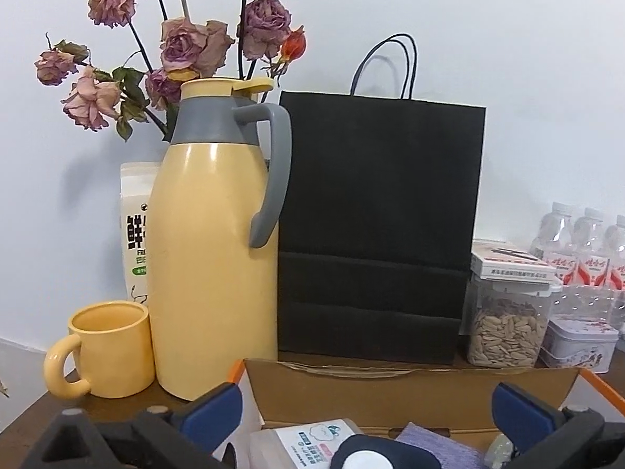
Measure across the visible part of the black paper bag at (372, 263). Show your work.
Physical size ≈ 32.4 cm
Opposite edges: (366, 358), (383, 98)
Size in pixels = √((383 - 366)² + (358 - 98)²) = 261 px
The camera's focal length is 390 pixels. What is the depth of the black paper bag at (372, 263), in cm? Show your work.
Distance = focal length × physical size / size in pixels = 390 × 32.4 / 261 = 48.4 cm
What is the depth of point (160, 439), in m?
0.076
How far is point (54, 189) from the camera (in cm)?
55.0
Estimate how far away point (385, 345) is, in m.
0.497
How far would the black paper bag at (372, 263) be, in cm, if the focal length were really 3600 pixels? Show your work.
Distance = focal length × physical size / size in pixels = 3600 × 32.4 / 261 = 446.9 cm
